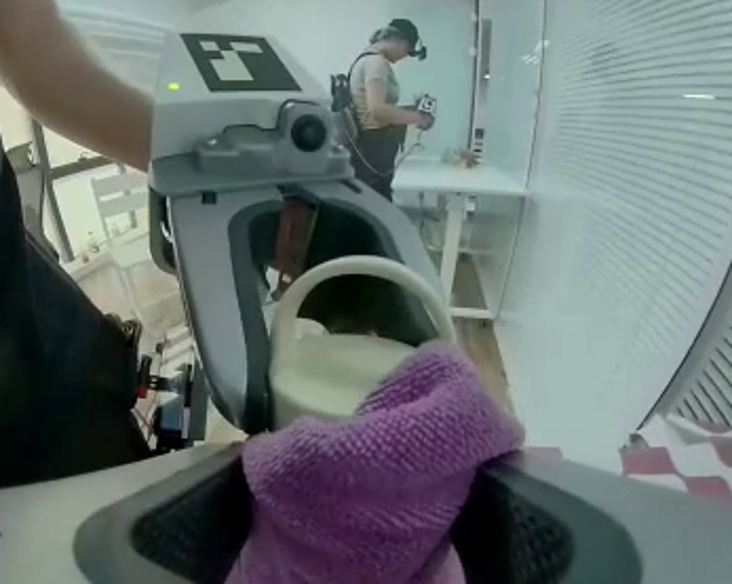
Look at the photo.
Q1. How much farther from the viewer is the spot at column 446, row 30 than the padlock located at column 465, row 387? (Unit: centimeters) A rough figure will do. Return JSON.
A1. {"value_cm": null}

